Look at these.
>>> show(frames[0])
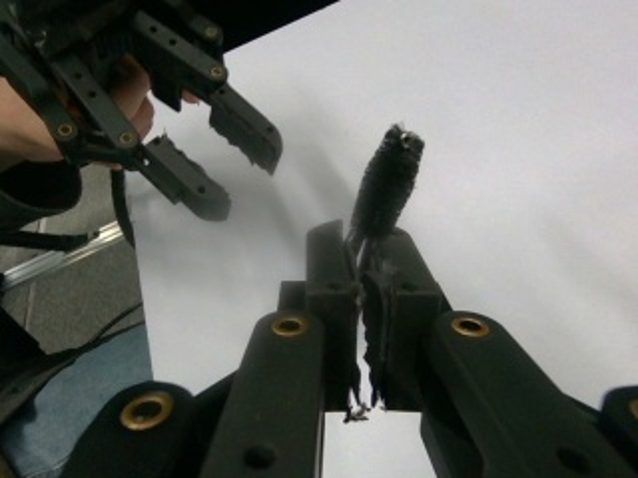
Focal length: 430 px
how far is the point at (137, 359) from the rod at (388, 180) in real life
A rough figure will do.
Around 33 centimeters.
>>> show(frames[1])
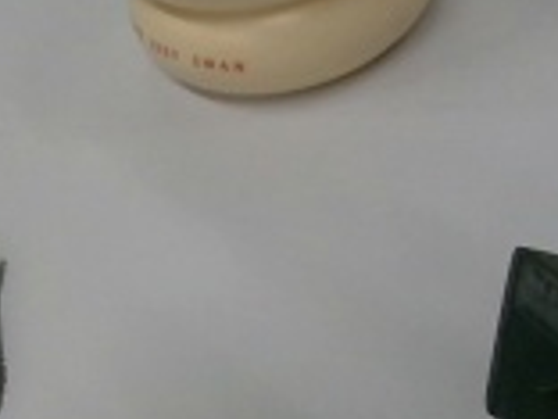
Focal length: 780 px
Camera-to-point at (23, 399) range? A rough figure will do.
Around 20 centimeters.
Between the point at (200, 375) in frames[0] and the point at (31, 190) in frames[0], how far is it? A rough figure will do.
Around 21 centimeters.
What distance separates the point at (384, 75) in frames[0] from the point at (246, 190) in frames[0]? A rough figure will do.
Around 16 centimeters.
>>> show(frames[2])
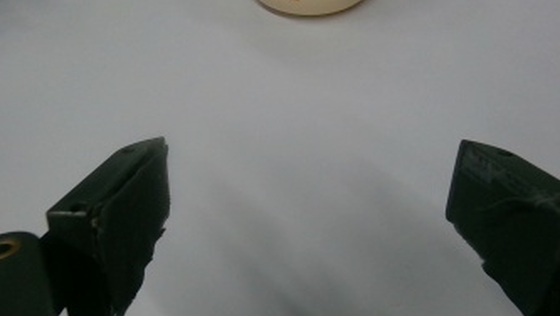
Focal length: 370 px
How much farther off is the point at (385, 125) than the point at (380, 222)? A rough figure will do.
Around 3 centimeters.
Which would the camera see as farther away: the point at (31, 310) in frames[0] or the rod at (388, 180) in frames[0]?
The point at (31, 310) in frames[0].
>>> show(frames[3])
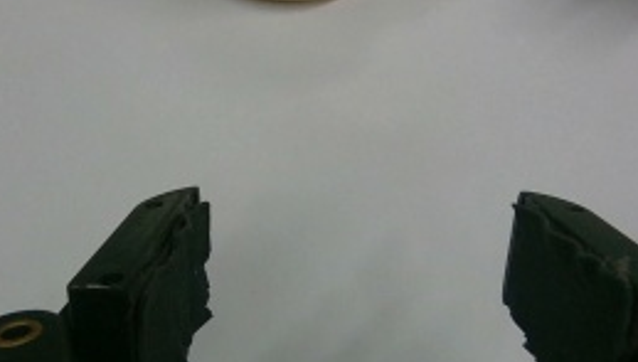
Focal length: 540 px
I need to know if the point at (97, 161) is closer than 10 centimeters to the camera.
No.
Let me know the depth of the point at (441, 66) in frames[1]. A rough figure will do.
Around 25 centimeters.
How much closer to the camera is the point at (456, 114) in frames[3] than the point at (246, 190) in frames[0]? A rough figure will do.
7 centimeters.
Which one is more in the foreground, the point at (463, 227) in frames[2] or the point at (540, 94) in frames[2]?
The point at (463, 227) in frames[2].
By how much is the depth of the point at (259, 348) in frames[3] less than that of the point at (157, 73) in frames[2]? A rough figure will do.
6 centimeters.
